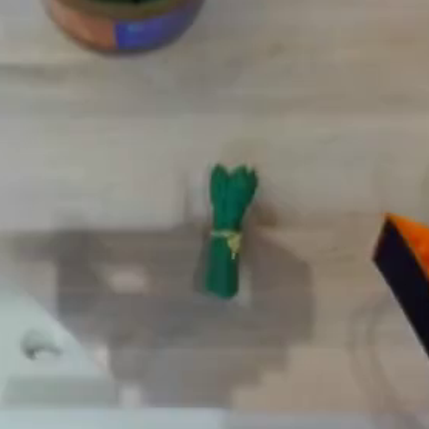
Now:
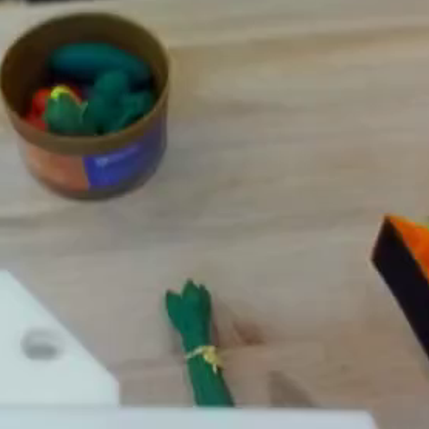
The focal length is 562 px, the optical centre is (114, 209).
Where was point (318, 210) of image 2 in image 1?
[361, 91]
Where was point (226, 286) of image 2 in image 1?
[249, 167]
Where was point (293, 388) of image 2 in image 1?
[299, 275]
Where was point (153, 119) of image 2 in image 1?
out of view
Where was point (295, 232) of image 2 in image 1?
[332, 114]
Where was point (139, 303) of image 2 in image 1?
[159, 176]
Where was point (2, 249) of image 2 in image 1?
[17, 102]
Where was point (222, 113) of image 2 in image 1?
out of view
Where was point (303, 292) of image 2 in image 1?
[327, 181]
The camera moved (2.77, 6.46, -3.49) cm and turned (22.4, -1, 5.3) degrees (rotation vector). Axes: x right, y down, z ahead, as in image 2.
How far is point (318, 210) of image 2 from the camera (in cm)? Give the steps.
Match in image 1: (361, 91)
Lens distortion: small
Without the rotation = (361, 91) rotated by (-22.4, 1, -5.3) degrees = (368, 290)
Parallax in y = 290 - 210 = 80 px
Pixels from centre = 290 - 209 = 81 px
Depth = (focal length * move down - pixels from centre * move ahead) / parallax = (562 * 6.46 - 81 * (-3.49)) / 80 = (3630.52 - (-282.69)) / 80 = 3913.21 / 80 = 48.9 cm
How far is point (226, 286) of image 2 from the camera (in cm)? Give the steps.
Match in image 1: (249, 167)
Lens distortion: small
Without the rotation = (249, 167) rotated by (-22.4, 1, -5.3) degrees = (272, 379)
Parallax in y = 379 - 286 = 93 px
Pixels from centre = 379 - 209 = 170 px
Depth = (focal length * move down - pixels from centre * move ahead) / parallax = (562 * 6.46 - 170 * (-3.49)) / 93 = (3630.52 - (-593.3)) / 93 = 4223.82 / 93 = 45.4 cm
